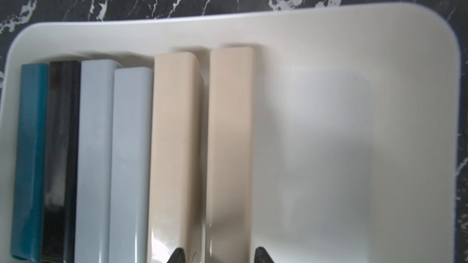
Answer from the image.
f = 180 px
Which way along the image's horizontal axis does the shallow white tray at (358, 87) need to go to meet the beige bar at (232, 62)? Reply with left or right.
Left

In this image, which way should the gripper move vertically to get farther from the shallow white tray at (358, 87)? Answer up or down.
Down

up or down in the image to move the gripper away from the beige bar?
Down

